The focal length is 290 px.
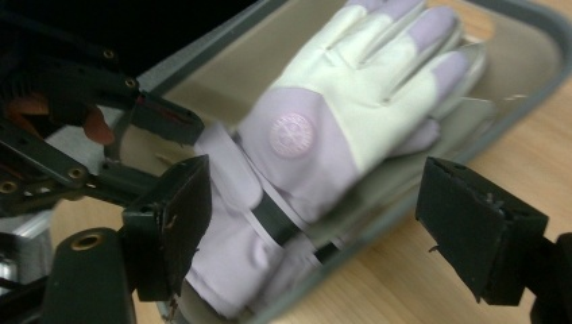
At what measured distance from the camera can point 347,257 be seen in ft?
0.461

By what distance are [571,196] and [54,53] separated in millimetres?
328

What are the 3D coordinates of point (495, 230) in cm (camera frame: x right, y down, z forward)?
(4.9, 1.6, 6.8)

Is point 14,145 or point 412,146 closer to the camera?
point 14,145

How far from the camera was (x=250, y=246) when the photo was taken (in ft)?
0.576

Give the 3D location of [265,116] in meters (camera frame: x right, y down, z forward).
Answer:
(-0.013, -0.031, 0.197)

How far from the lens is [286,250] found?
17.8cm

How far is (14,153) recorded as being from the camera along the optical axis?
4.75 inches

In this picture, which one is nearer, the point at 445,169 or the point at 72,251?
the point at 72,251

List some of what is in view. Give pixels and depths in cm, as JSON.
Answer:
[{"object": "glove", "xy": [290, 134], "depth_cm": 18.8}]

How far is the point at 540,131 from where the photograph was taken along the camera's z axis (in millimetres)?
218

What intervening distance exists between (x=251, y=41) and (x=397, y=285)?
223 mm

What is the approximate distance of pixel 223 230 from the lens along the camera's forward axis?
183mm

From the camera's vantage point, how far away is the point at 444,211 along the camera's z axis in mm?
86

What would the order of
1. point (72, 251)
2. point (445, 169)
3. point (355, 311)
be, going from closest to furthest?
1. point (72, 251)
2. point (445, 169)
3. point (355, 311)

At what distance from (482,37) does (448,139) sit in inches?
3.01

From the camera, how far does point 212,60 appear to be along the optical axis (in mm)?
245

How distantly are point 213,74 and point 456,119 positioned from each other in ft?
0.629
